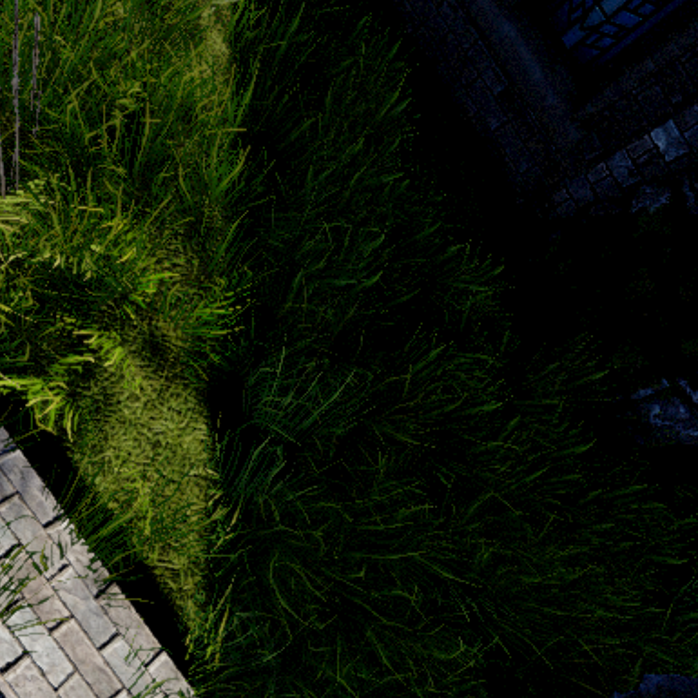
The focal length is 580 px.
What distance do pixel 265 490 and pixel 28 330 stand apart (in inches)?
53.5

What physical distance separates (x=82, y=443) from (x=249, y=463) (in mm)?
821

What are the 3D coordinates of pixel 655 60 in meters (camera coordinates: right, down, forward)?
(2.08, -1.96, 3.60)

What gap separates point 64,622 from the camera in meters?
2.66

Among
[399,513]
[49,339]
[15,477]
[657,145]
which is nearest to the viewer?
[15,477]

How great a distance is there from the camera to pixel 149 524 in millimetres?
2734

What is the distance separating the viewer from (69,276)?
2795mm

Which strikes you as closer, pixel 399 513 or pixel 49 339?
pixel 49 339

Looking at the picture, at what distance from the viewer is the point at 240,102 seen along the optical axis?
3482 mm

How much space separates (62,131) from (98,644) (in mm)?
2400

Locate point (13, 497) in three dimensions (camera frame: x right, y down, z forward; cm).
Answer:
(-141, 61, 268)

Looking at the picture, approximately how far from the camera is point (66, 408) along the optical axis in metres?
2.77

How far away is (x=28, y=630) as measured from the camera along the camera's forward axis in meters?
2.59

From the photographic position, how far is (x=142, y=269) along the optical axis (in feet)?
10.6

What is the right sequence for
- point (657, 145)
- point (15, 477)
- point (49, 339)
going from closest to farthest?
point (15, 477) < point (49, 339) < point (657, 145)

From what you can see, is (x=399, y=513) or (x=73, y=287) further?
(x=399, y=513)

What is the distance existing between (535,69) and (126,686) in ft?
14.8

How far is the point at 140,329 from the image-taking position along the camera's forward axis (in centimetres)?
323

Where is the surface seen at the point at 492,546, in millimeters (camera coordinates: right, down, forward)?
(917, 1224, 3691)

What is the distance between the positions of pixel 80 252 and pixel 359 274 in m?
1.49

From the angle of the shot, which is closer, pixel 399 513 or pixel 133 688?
pixel 133 688

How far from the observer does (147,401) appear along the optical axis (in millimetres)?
3159

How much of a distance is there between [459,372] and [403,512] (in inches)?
40.7
